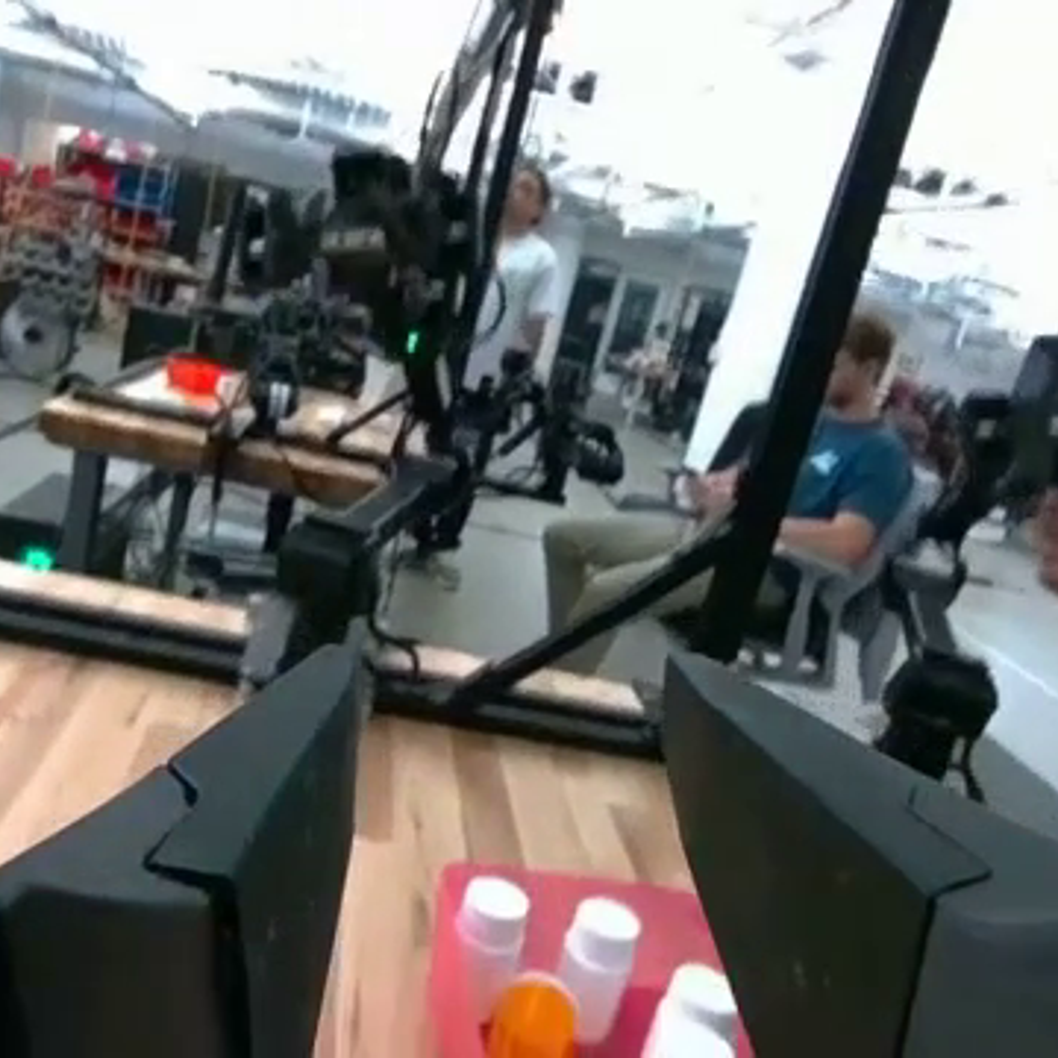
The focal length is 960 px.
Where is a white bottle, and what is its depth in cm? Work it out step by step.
Location: (603, 930)
Edge pixels: (559, 962), (627, 979)
Size in pixels = √((627 − 559)² + (979 − 962)²) = 70 px
Real size ≈ 3.8 cm
Distance from the camera = focal length × real size / size in pixels = 960 × 3.8 / 70 = 52.1 cm
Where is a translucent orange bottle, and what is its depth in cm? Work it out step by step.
Location: (533, 1015)
Edge pixels: (492, 1015), (574, 1015)
Size in pixels = 574 − 492 = 82 px
Real size ≈ 4.4 cm
Distance from the camera = focal length × real size / size in pixels = 960 × 4.4 / 82 = 51.5 cm
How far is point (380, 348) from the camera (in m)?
0.82
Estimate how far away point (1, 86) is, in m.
4.72
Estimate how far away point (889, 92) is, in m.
0.72
